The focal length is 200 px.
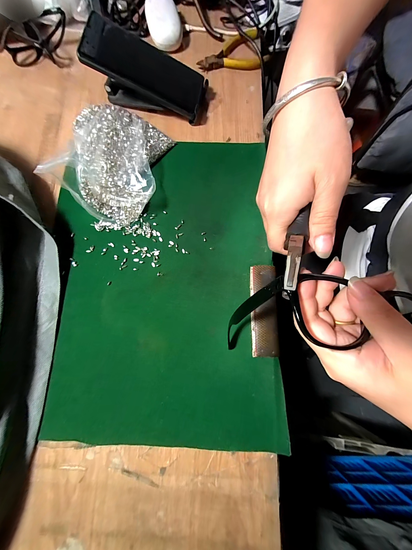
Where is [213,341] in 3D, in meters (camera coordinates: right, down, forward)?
(0.010, 0.087, 0.263)

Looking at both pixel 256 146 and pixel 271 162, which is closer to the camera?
pixel 271 162

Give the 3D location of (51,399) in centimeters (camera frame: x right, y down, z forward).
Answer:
(-19.2, 15.4, 24.9)

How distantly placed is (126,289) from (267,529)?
324 millimetres

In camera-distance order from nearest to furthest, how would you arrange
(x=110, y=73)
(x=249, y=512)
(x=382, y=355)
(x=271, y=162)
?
1. (x=382, y=355)
2. (x=271, y=162)
3. (x=249, y=512)
4. (x=110, y=73)

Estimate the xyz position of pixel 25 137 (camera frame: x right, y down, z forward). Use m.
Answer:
(-0.292, -0.221, 0.324)

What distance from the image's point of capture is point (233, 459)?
0.24m

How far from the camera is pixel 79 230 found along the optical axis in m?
0.29

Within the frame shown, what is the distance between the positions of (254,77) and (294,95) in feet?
1.05

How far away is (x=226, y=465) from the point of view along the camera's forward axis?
236 mm

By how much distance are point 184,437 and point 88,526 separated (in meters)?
0.14

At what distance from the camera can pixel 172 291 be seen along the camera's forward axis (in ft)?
0.90

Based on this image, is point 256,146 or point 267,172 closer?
point 267,172

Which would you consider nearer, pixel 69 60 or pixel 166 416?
pixel 166 416

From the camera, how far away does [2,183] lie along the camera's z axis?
0.822 ft

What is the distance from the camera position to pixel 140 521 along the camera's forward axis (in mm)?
228

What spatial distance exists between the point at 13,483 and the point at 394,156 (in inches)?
55.11

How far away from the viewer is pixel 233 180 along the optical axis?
30.7cm

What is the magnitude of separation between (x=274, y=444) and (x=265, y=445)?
11 millimetres

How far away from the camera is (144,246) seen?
0.940ft

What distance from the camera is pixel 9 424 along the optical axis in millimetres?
227

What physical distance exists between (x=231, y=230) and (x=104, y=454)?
32.5 cm

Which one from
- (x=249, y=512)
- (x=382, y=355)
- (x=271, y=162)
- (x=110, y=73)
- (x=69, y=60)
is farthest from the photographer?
(x=69, y=60)
